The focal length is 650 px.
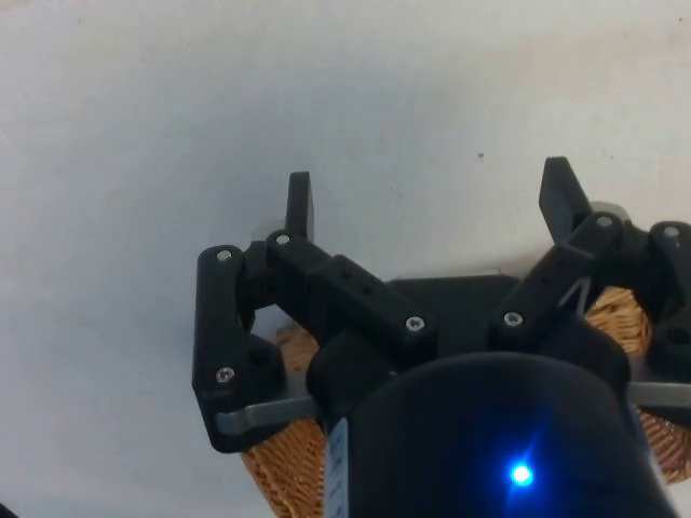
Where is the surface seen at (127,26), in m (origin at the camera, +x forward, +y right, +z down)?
(0.300, -0.100, -0.111)

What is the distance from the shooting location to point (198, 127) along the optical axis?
13.18 inches

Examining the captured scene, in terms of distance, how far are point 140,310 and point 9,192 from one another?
0.104m

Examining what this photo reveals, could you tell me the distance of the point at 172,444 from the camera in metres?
0.512

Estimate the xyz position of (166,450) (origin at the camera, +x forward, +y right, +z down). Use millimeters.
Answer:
(517, -142, 141)

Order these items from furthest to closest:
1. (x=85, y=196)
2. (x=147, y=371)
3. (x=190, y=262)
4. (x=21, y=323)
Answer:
1. (x=147, y=371)
2. (x=21, y=323)
3. (x=190, y=262)
4. (x=85, y=196)

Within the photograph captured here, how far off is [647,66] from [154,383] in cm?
36.3

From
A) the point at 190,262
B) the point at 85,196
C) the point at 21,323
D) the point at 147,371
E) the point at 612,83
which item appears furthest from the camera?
the point at 147,371

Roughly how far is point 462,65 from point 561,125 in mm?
66

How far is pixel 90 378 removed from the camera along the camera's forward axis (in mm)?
457

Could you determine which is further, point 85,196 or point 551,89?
point 85,196

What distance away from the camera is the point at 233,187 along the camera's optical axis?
0.359m

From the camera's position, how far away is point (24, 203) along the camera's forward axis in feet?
1.183

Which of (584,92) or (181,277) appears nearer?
(584,92)

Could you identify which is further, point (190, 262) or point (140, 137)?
point (190, 262)

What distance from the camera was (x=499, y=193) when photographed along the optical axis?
370 mm

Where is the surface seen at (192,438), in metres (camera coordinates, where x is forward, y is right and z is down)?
(0.508, -0.119, 0.129)

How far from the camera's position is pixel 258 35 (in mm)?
305

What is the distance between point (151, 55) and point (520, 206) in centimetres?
21.2

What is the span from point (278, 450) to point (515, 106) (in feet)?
0.872

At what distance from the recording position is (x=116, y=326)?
425mm

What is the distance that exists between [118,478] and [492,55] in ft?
1.425

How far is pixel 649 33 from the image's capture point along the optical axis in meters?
0.314
